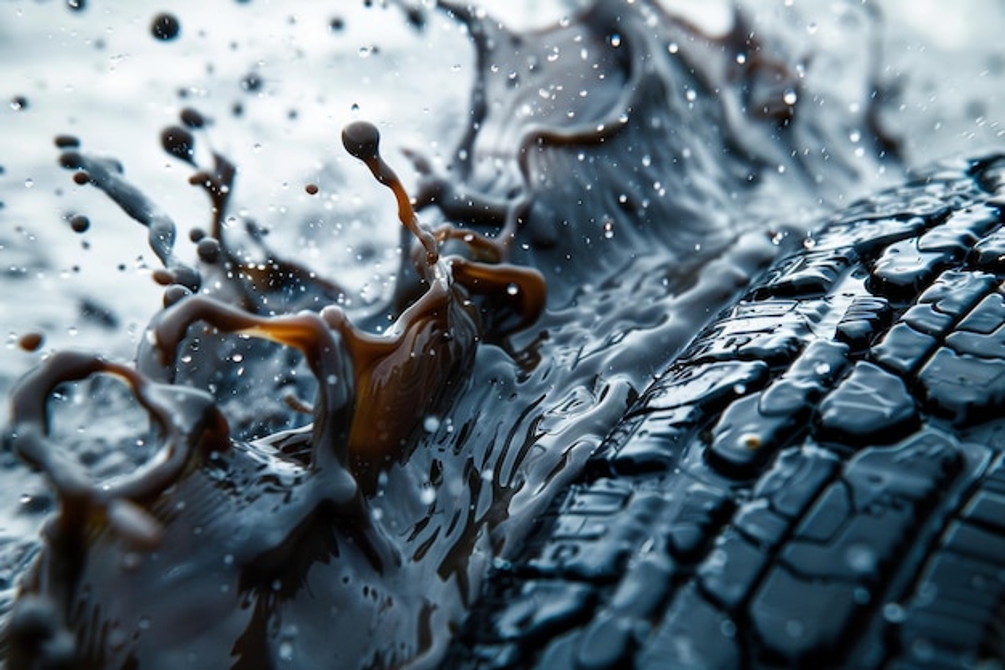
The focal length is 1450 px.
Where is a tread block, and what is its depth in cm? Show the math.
Pixel: (774, 412)
Edges: (716, 468), (845, 346)
Size in the image = √((845 - 716)² + (468 - 346)²) = 178 px
Actual size ≈ 4.0 cm
Distance from the camera = focal length · actual size / size in the image = 1450 · 4.0 / 178 = 32.6 cm
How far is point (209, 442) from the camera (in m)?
0.322
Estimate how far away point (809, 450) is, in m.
0.314
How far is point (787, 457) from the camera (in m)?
0.314
